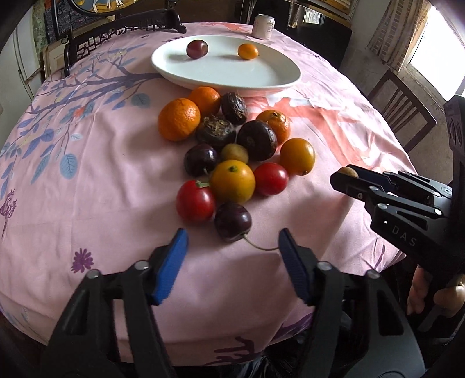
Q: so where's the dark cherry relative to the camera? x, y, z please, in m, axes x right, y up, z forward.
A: (0.000, -0.025, 0.116)
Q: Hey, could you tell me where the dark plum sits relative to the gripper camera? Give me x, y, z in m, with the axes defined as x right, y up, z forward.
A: (-0.062, 0.238, 0.245)
